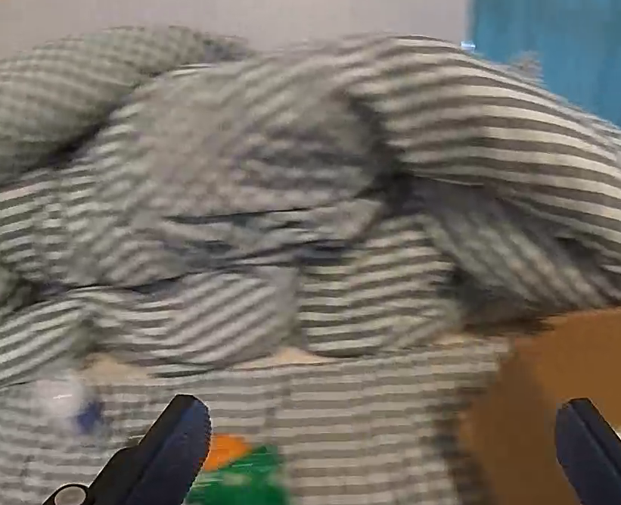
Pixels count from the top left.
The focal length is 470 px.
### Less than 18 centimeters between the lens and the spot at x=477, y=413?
no

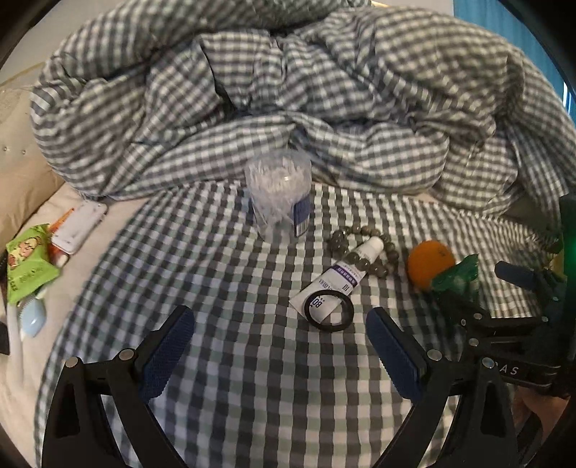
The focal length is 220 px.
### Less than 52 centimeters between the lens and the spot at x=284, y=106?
yes

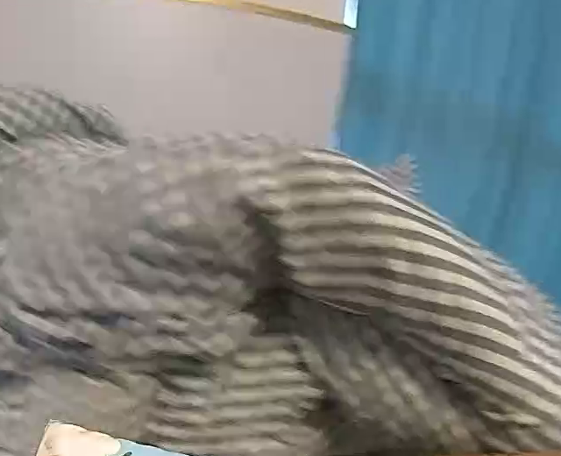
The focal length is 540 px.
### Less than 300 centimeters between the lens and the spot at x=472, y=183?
yes

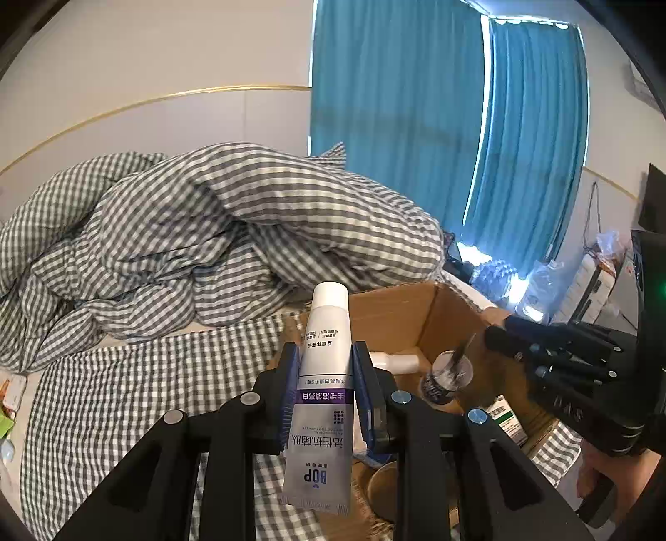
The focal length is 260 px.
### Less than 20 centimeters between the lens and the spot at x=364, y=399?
yes

